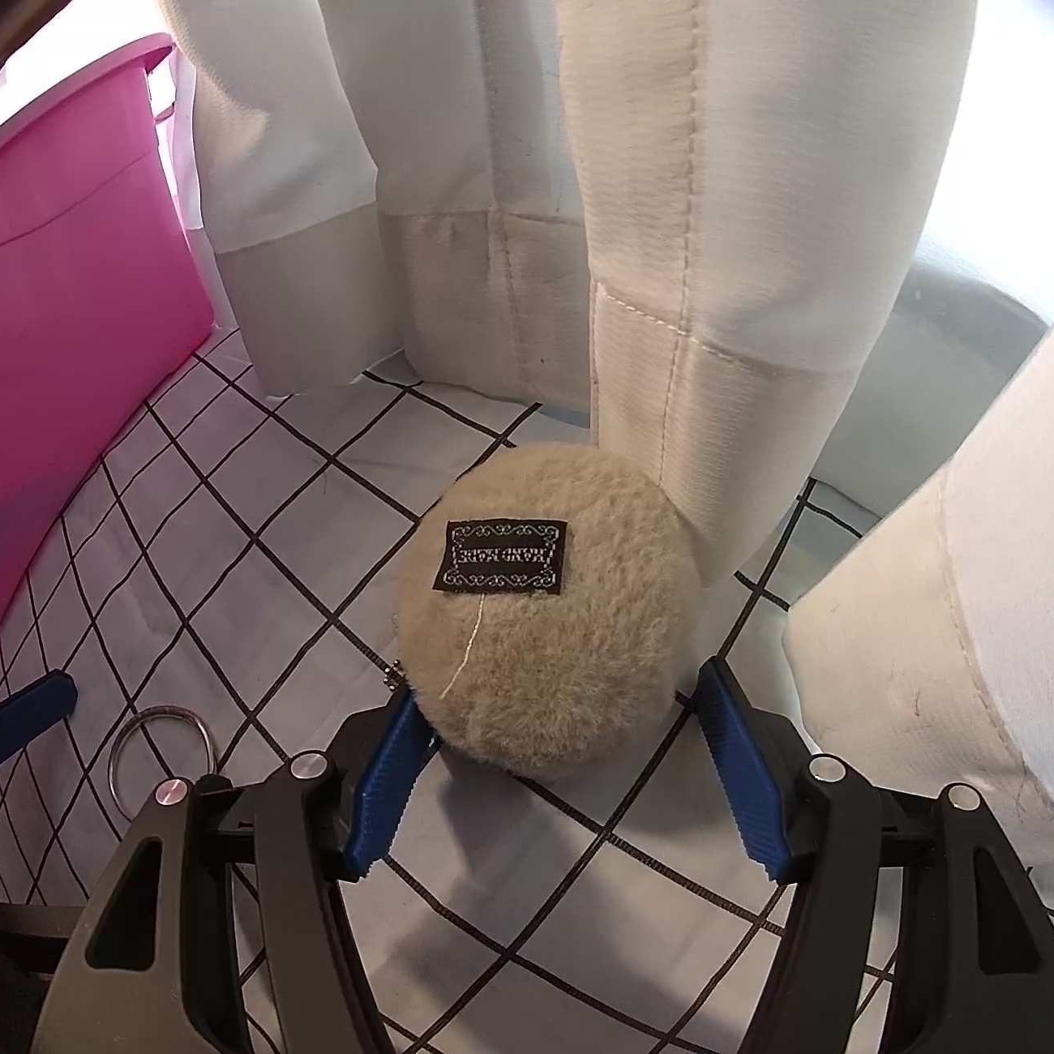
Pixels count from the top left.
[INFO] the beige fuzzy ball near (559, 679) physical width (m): 0.057
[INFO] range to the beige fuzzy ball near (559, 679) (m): 0.084
